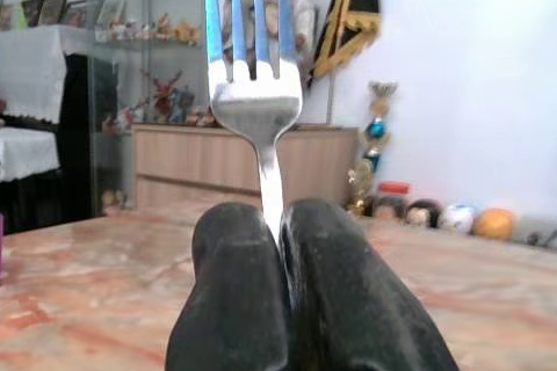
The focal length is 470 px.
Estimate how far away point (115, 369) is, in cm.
42.2
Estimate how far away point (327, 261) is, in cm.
7.1
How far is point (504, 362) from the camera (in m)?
0.510
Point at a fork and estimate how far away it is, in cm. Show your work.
Location: (259, 107)
Opposite edges: (211, 102), (301, 95)
Size in pixels = √((301 − 211)² + (102 − 95)²) = 90 px
Real size ≈ 2.3 cm
Depth = focal length × real size ÷ size in pixels = 470 × 2.3 ÷ 90 = 12.0 cm
